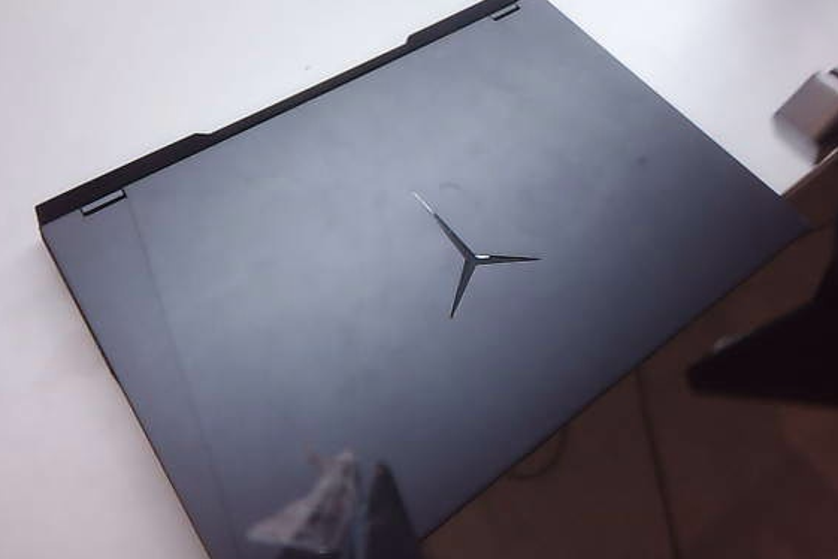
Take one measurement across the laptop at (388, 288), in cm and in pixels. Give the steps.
Actual size ≈ 36.3 cm
Opposite edges: (139, 416), (697, 130)
Apparent size = √((697 - 139)² + (416 - 130)²) = 627 px
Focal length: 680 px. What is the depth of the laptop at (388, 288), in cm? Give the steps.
Depth = focal length · actual size / apparent size = 680 · 36.3 / 627 = 39.4 cm
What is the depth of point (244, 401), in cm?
32.5
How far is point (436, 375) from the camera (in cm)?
33.7
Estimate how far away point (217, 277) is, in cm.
36.0
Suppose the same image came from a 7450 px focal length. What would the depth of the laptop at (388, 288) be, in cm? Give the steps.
Depth = focal length · actual size / apparent size = 7450 · 36.3 / 627 = 431.3 cm
